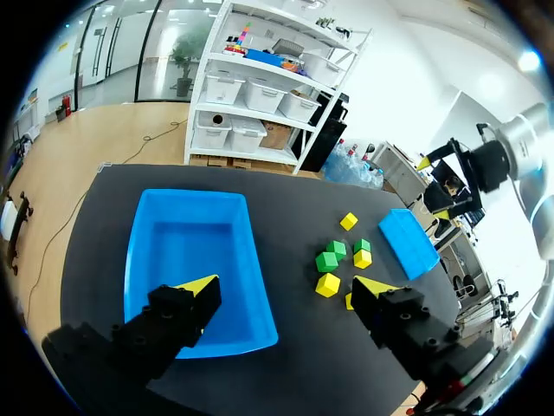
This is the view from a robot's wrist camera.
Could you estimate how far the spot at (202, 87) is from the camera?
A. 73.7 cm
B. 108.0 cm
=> B
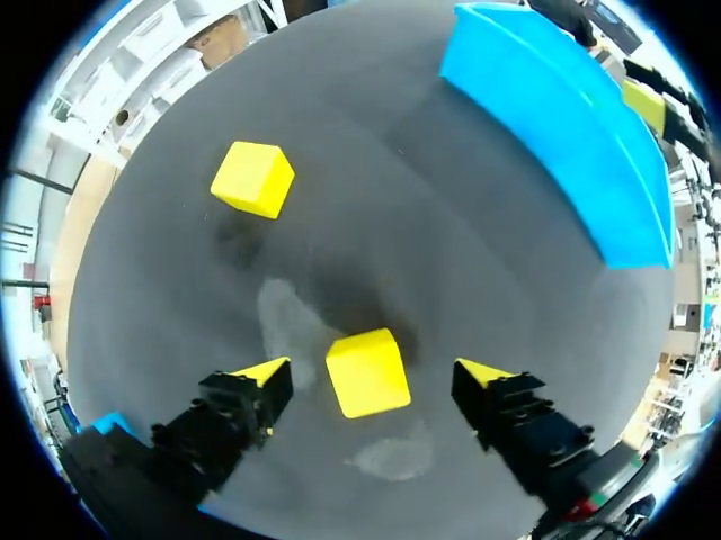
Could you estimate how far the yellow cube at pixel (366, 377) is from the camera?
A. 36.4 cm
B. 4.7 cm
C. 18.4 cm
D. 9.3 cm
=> D
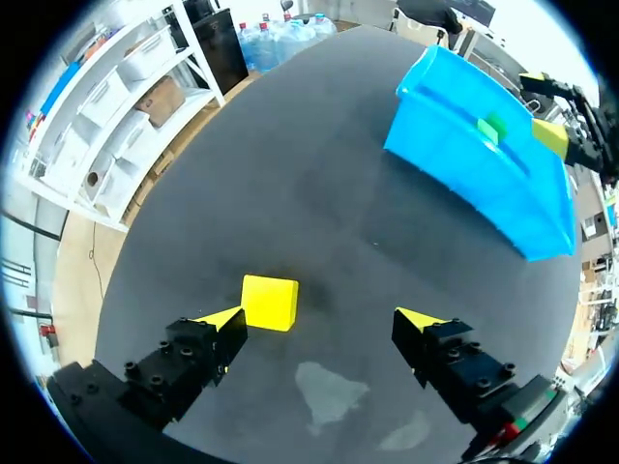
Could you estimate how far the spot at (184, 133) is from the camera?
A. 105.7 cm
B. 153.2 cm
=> A
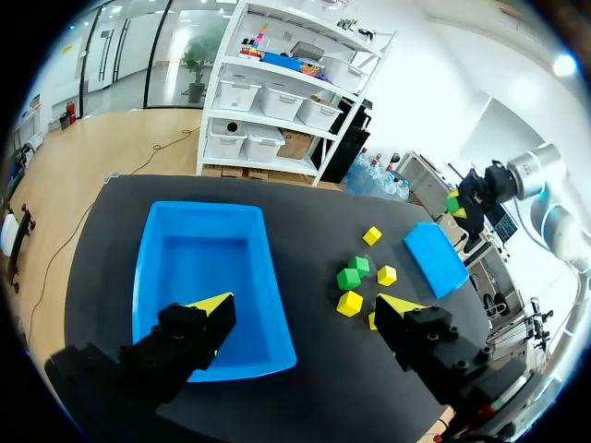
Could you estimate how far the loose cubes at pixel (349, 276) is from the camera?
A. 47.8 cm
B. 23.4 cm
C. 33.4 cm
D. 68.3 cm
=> C
